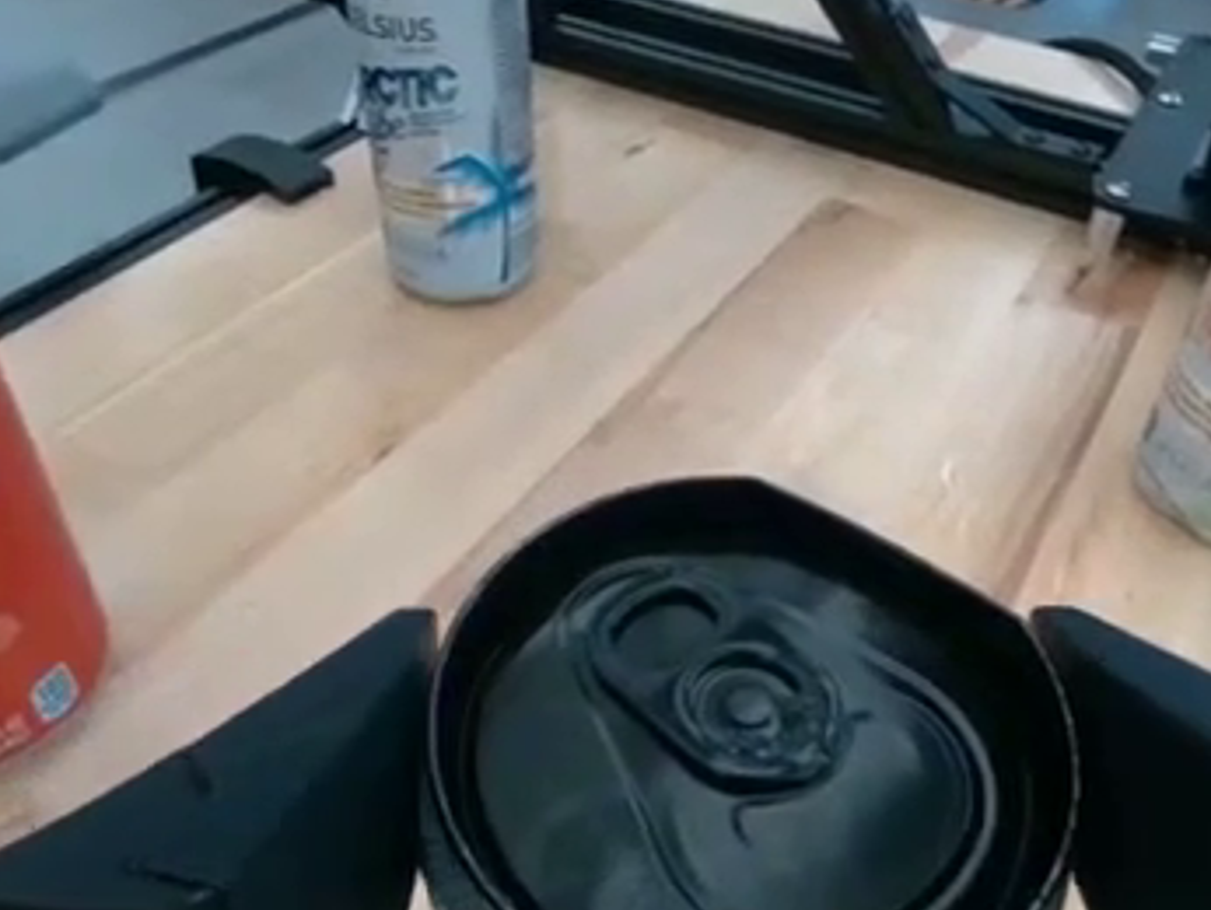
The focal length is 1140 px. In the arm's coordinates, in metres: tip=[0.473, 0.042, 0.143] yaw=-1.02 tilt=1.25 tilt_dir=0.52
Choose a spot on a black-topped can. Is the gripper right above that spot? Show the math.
Black-topped can: at (736, 740)
Spot straight below the gripper: (755, 649)
Offset right in the image ≈ -0.004 m
Offset up in the image ≈ -0.015 m
Image right, in the arm's axes = (cos(yaw), sin(yaw)) = (cos(-1.02), sin(-1.02)) = (0.523, -0.852)
Image up, in the arm's axes = (-sin(yaw), cos(yaw)) = (0.852, 0.523)
Move = offset right · image right + offset up · image up = -0.004 · (0.523, -0.852) + (-0.015) · (0.852, 0.523) = (-0.015, -0.004) m
Goal = tip + move = (0.473, 0.042) + (-0.015, -0.004) = (0.458, 0.038) m
Distance to move = √((-0.015)² + (-0.004)²) = 0.016 m
Lined up (within 0.02 m)? 0.016 < 0.02, so yes
